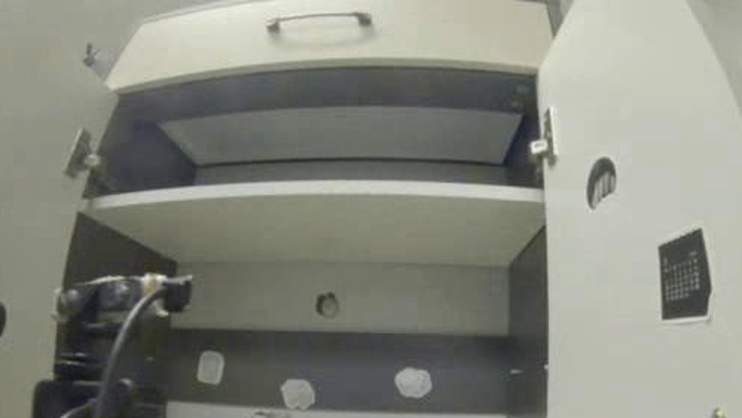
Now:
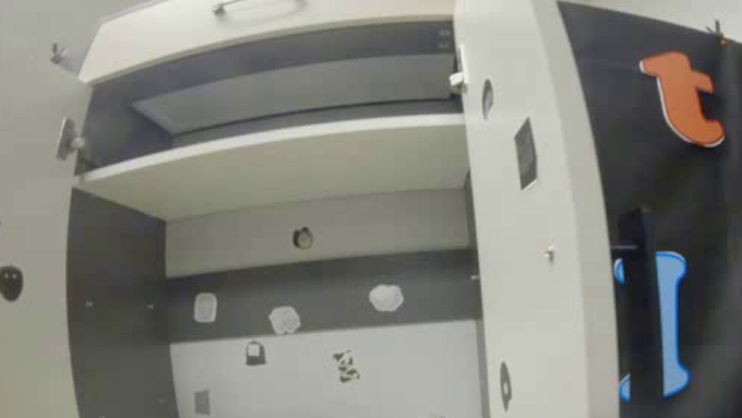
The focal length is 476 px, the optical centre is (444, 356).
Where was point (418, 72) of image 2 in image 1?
[482, 131]
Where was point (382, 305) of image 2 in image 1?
[408, 390]
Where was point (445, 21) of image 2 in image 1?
[527, 75]
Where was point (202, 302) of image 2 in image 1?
[208, 362]
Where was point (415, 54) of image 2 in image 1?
[483, 110]
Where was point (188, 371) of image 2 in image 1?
out of view
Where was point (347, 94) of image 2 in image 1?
[396, 147]
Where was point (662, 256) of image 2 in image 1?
hidden
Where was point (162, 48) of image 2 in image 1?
[204, 63]
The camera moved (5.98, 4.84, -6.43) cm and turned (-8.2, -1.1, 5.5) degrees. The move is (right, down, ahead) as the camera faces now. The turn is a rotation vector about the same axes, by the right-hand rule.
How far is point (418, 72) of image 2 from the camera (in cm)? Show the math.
In image 1: (482, 131)
Lens distortion: too large to triangulate
Depth by eye ~ 58.4 cm
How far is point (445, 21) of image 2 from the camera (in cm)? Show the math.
In image 1: (527, 75)
Lens distortion: too large to triangulate
Depth by eye ~ 43.8 cm
